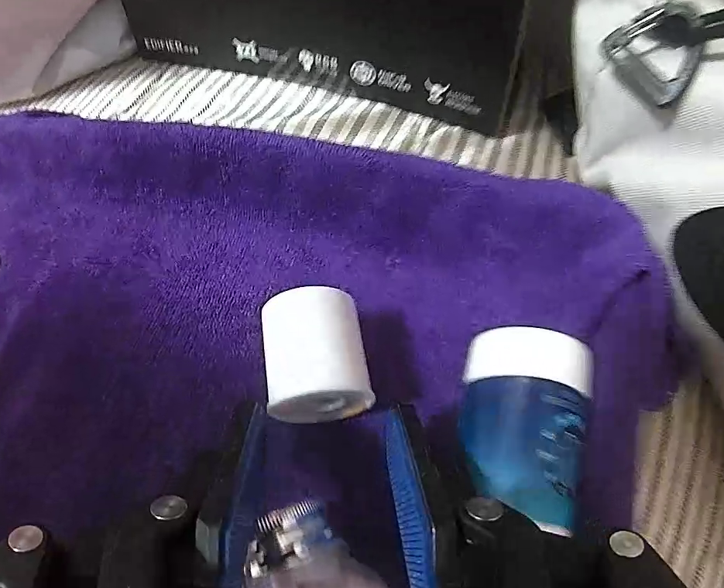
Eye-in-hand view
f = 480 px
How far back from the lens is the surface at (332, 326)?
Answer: 12.3 centimetres
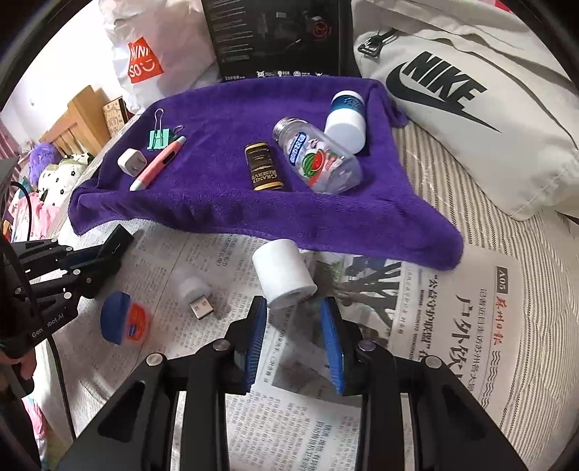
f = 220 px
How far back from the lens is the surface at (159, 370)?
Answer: 5.8 centimetres
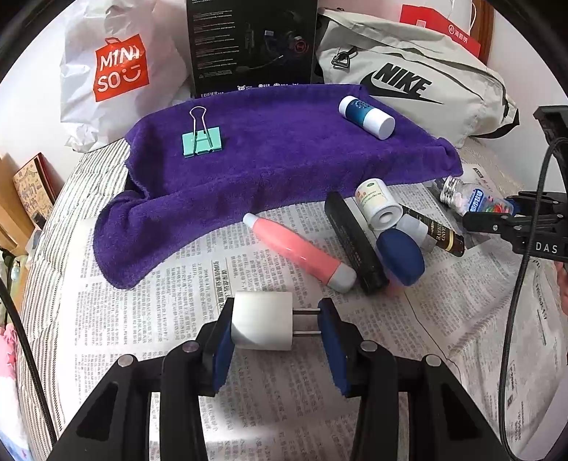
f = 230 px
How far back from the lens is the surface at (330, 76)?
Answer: 33.7 centimetres
